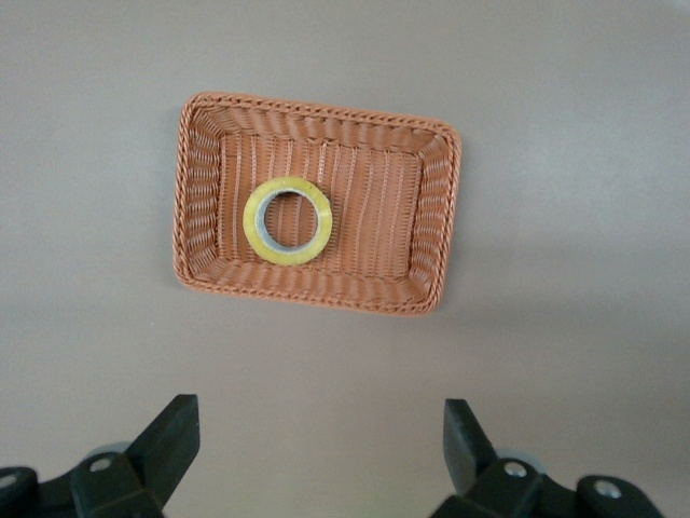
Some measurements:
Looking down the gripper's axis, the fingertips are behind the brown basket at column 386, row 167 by 41.6 centimeters.
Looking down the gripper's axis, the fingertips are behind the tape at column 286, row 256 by 37.4 centimeters.
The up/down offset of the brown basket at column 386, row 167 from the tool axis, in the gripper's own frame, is 15.6 centimeters up.
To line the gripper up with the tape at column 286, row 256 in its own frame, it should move 7.0 centimeters left and 3.9 centimeters up.
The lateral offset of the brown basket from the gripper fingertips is 6.1 centimeters right.
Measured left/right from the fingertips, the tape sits 7.0 centimeters left.
